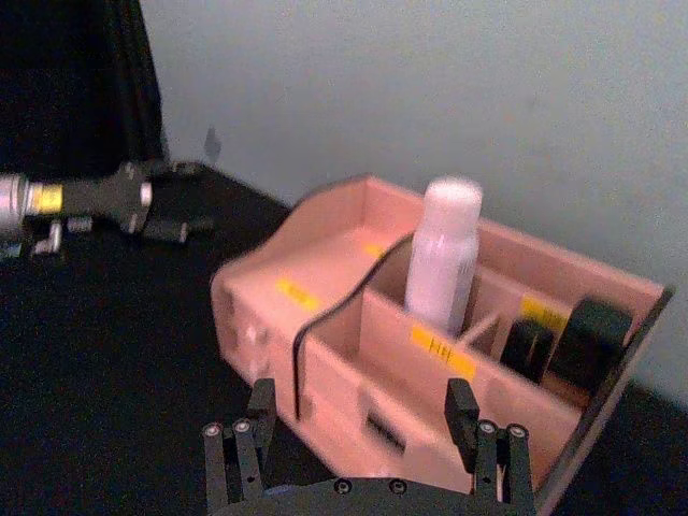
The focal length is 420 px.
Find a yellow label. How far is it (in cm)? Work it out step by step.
Pixel: (424, 339)
Edges: (412, 329), (475, 374)
Size in pixels = √((475 − 412)² + (374 − 329)²) = 77 px
Actual size ≈ 4.9 cm
Distance from the camera = focal length × actual size ÷ size in pixels = 420 × 4.9 ÷ 77 = 26.7 cm
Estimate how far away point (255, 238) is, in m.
0.605
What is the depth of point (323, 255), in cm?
40.4
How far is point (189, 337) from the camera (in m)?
0.418
